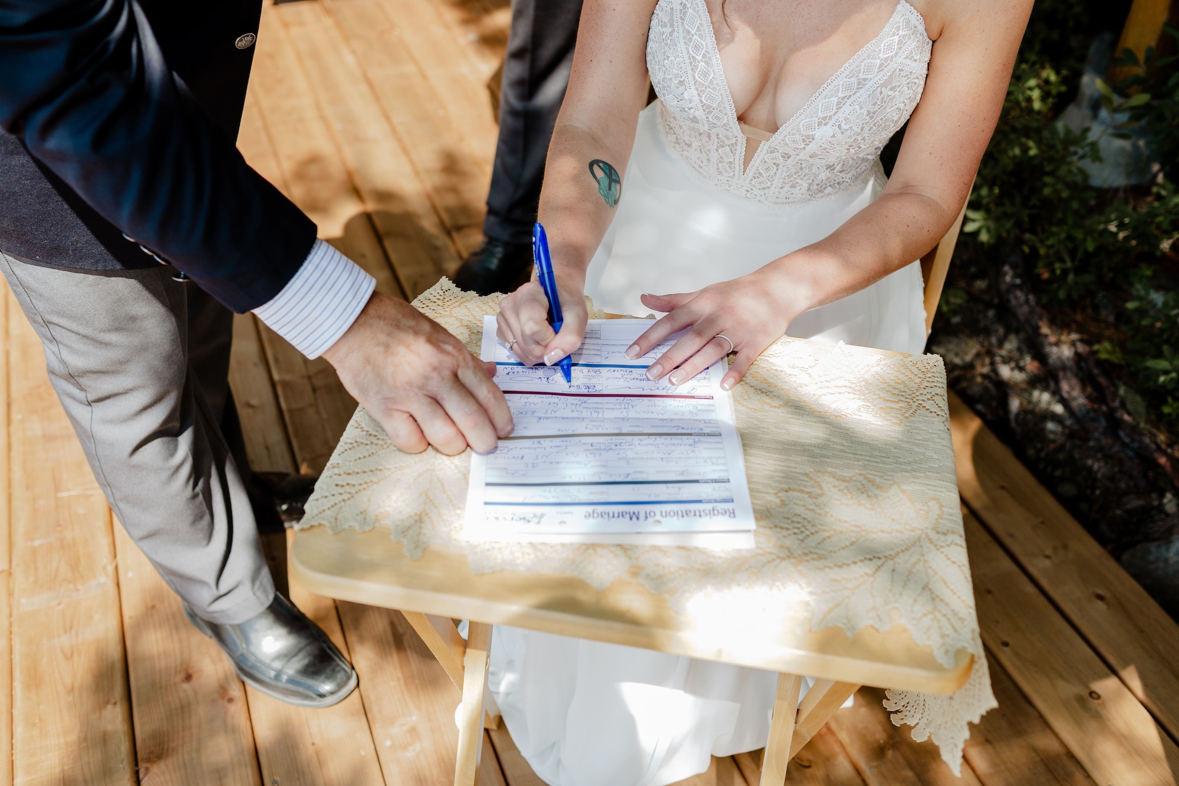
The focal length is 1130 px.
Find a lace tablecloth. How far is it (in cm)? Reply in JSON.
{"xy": [803, 496], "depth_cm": 83.3}
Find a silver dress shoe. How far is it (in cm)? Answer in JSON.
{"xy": [283, 655], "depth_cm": 129.5}
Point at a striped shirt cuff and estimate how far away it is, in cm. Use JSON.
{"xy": [318, 301], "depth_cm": 87.9}
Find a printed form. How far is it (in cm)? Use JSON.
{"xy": [611, 451], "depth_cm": 84.6}
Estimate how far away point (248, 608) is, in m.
1.282
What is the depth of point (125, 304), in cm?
101.4
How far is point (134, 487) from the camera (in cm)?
113.7
